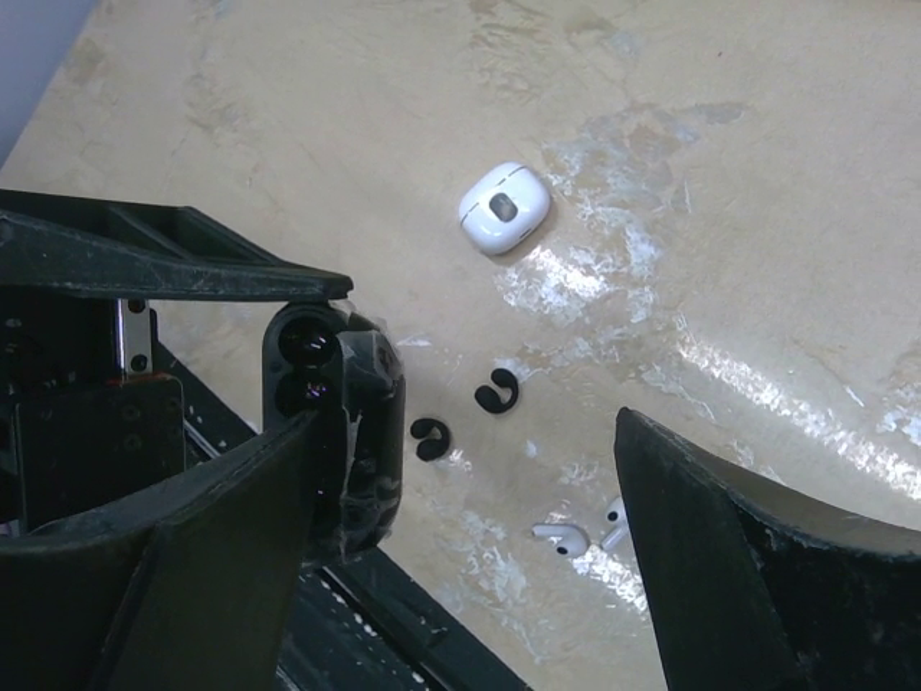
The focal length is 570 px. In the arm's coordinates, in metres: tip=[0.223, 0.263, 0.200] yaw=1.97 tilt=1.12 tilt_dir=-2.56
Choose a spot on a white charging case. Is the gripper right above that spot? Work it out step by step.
White charging case: pixel (507, 205)
Spot straight below the gripper: (585, 449)
Gap right in the picture: about -0.035 m
Gap up in the picture: about 0.141 m
Picture right, in the arm's axes = (cos(yaw), sin(yaw)) = (cos(1.97), sin(1.97)) = (-0.389, 0.921)
Picture up, in the arm's axes = (-sin(yaw), cos(yaw)) = (-0.921, -0.389)
Move = gap right * picture right + gap up * picture up = -0.035 * (-0.389, 0.921) + 0.141 * (-0.921, -0.389) = (-0.116, -0.087) m
New position = tip + move = (0.223, 0.263) + (-0.116, -0.087) = (0.107, 0.176) m
Length of the move = sqrt((-0.116)^2 + (-0.087)^2) = 0.145 m
Lined up (within 0.02 m)? 0.145 >= 0.02, so no
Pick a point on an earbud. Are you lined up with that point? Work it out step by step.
Earbud: pixel (487, 399)
Spot straight below the gripper: (585, 449)
Gap right in the picture: about -0.055 m
Gap up in the picture: about 0.030 m
Picture right, in the arm's axes = (cos(yaw), sin(yaw)) = (cos(1.97), sin(1.97)) = (-0.389, 0.921)
Picture up, in the arm's axes = (-sin(yaw), cos(yaw)) = (-0.921, -0.389)
Move = gap right * picture right + gap up * picture up = -0.055 * (-0.389, 0.921) + 0.030 * (-0.921, -0.389) = (-0.006, -0.062) m
New position = tip + move = (0.223, 0.263) + (-0.006, -0.062) = (0.217, 0.201) m
Length of the move = sqrt((-0.006)^2 + (-0.062)^2) = 0.062 m
Lined up (within 0.02 m)? 0.062 >= 0.02, so no
